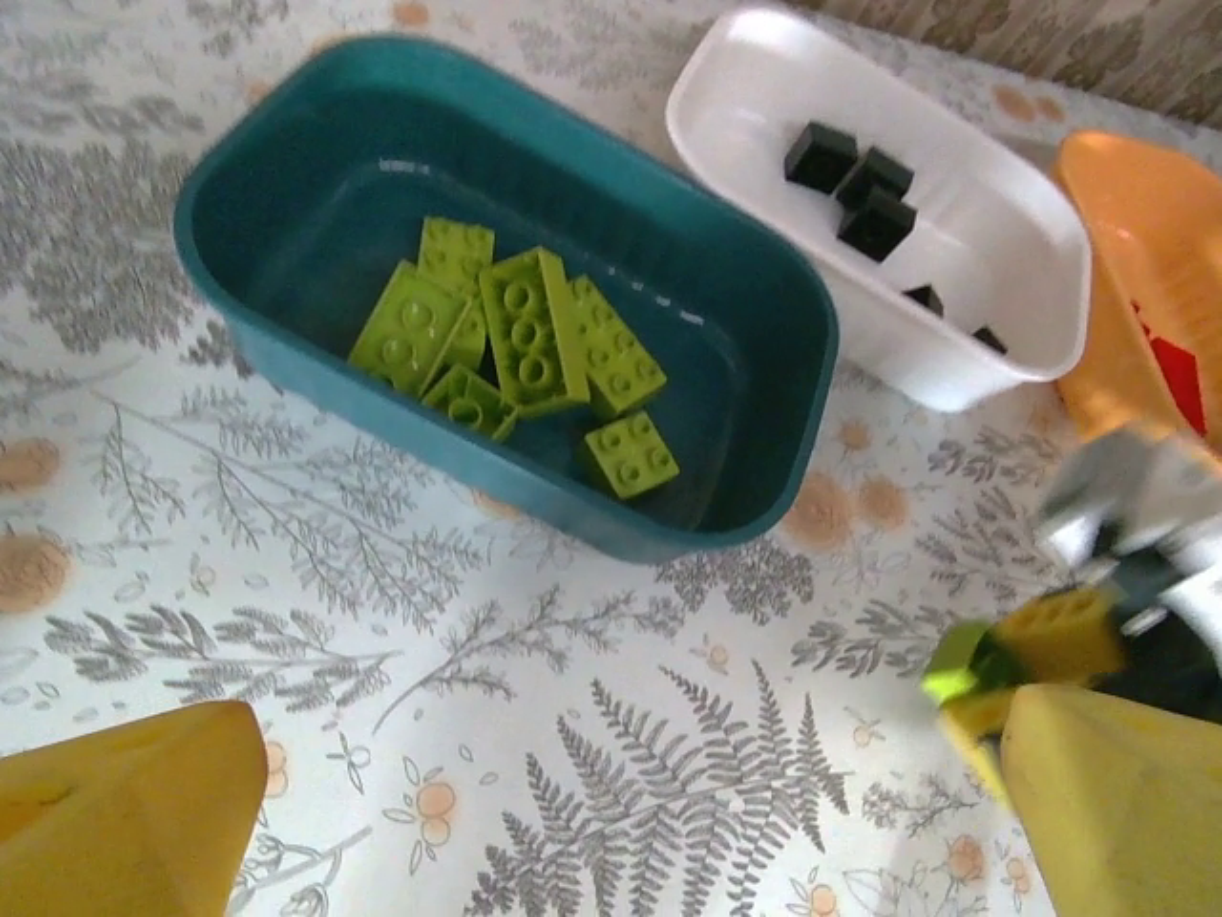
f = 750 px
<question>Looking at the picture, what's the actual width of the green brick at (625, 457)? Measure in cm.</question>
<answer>About 3.4 cm across.</answer>
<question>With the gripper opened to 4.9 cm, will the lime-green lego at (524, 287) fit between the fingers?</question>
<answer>Yes.</answer>
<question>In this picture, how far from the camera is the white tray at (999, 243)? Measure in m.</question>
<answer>It's about 0.458 m away.</answer>
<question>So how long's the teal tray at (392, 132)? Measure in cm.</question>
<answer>Approximately 24.3 cm.</answer>
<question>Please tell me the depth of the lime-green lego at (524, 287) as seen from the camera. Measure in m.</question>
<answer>The camera is 0.311 m from the lime-green lego at (524, 287).</answer>
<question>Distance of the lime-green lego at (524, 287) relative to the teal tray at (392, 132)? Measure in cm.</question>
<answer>10.5 cm or so.</answer>
